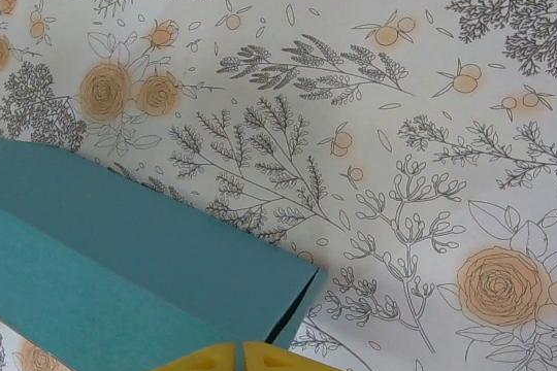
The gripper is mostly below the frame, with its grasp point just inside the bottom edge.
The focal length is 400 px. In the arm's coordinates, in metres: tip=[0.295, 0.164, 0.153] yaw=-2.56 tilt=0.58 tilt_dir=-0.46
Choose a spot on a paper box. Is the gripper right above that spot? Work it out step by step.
Paper box: at (112, 274)
Going straight down, the gripper lands at: (278, 321)
Gap right in the picture ≈ -0.044 m
Gap up in the picture ≈ 0.018 m
Picture right, in the arm's axes = (cos(yaw), sin(yaw)) = (cos(-2.56), sin(-2.56)) = (-0.836, -0.549)
Picture up, in the arm's axes = (-sin(yaw), cos(yaw)) = (0.549, -0.836)
Move = gap right · picture right + gap up · picture up = -0.044 · (-0.836, -0.549) + 0.018 · (0.549, -0.836) = (0.047, 0.009) m
Target = tip + move = (0.295, 0.164) + (0.047, 0.009) = (0.342, 0.173) m
Length of the move = √(0.047² + 0.009²) = 0.048 m
Lined up (within 0.02 m)? 0.048 ≥ 0.02, so no
